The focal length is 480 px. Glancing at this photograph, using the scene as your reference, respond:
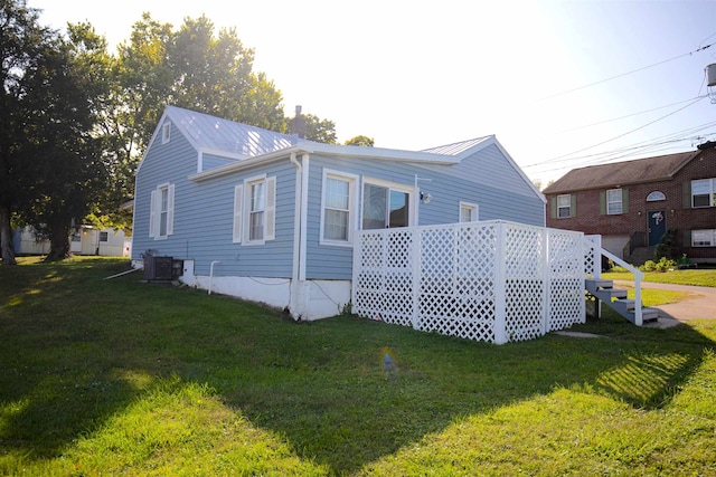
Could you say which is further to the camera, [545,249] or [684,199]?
[684,199]

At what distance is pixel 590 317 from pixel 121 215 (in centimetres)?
2250

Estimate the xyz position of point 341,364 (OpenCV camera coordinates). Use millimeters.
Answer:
(-204, 1592, 6062)

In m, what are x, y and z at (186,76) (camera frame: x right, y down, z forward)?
(-9.73, -9.19, 27.28)

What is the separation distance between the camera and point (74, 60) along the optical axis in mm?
18562

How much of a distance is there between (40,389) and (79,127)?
16.8m

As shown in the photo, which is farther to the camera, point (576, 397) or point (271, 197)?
point (271, 197)

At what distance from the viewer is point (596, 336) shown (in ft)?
24.9

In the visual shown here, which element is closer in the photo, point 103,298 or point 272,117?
point 103,298

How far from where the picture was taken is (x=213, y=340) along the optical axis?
23.2ft

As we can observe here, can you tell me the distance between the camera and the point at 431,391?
192 inches

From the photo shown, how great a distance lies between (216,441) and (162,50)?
28.9 meters

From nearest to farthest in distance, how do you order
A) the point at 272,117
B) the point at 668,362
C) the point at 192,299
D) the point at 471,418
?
1. the point at 471,418
2. the point at 668,362
3. the point at 192,299
4. the point at 272,117

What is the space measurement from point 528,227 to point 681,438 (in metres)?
4.63

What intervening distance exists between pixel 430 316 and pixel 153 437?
5.22 m

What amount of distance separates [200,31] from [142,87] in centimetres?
610

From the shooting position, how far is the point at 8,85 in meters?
17.6

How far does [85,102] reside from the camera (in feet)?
60.7

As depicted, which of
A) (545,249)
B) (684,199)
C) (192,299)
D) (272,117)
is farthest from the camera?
(272,117)

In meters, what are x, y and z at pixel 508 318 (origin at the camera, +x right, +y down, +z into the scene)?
(2.33, 1.25, 7.45)

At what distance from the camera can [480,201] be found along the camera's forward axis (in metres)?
12.8

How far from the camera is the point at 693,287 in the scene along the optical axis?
14.6 meters

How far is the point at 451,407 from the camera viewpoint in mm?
4406
